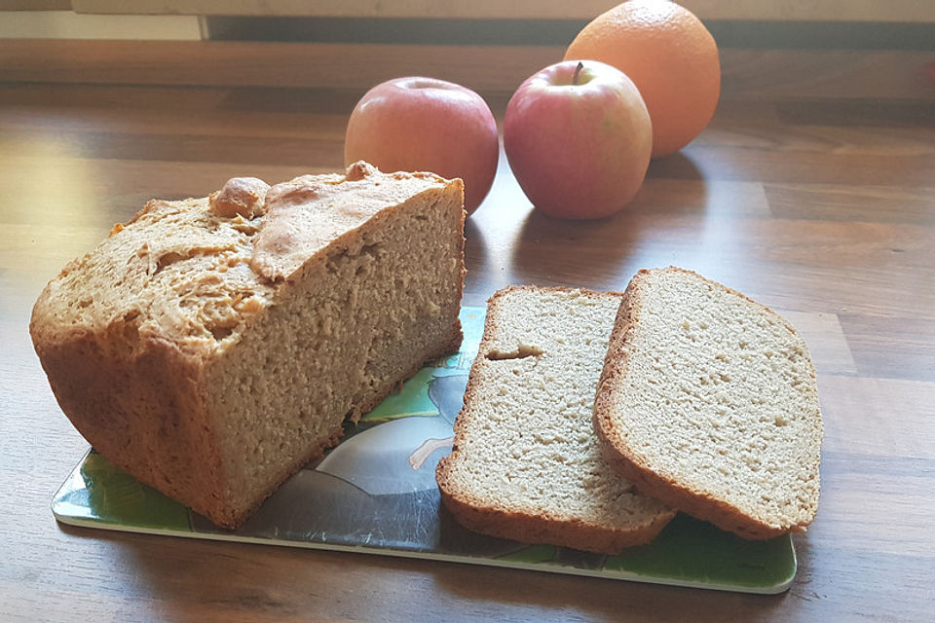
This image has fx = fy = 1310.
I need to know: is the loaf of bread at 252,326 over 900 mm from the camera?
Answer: No.
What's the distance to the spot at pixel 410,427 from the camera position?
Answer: 493 mm.
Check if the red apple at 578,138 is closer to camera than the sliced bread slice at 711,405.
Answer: No.
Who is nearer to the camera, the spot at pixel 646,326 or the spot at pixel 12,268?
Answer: The spot at pixel 646,326.
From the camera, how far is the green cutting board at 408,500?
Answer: 458 mm.
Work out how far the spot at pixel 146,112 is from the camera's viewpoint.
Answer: 783 mm.
